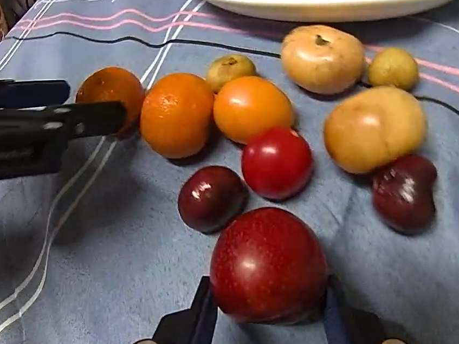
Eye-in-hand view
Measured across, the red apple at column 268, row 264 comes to 4 centimeters.
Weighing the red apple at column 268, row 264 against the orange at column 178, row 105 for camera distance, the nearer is the red apple.
